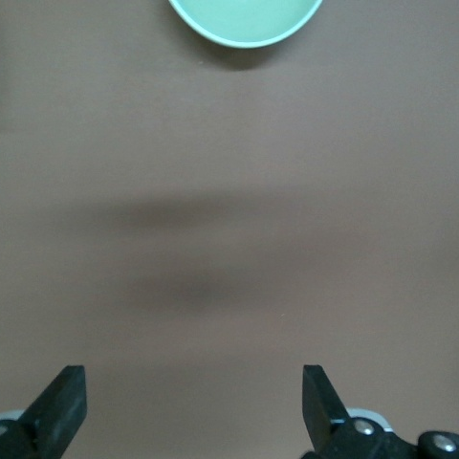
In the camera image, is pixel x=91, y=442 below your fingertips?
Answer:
yes
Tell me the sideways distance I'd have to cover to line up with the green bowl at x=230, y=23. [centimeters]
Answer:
right 2.1
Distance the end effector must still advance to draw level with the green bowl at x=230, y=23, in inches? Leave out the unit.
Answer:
6.8
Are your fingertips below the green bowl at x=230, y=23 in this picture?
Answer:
yes
